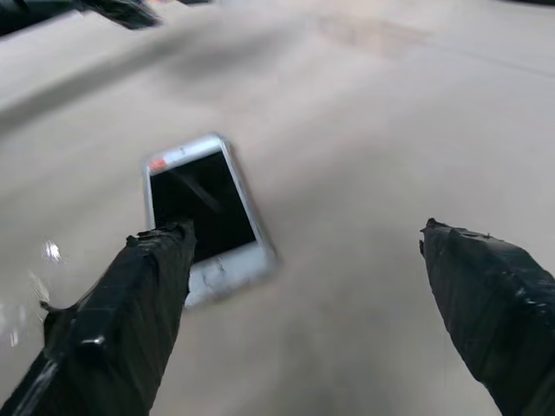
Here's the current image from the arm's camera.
> What distance separates the surface at [144, 205] from the camera?
0.211 m
> What distance separates the surface at [496, 260] from the camera?
0.070 m
> What distance separates the surface at [294, 120] from the camera?
0.232 m
> What distance separates the surface at [301, 313] from the camera?
0.140 m
